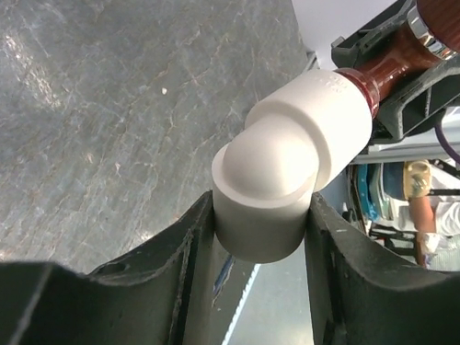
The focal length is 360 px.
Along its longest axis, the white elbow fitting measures 3.0 inches.
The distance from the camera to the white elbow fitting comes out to 4.8 inches.
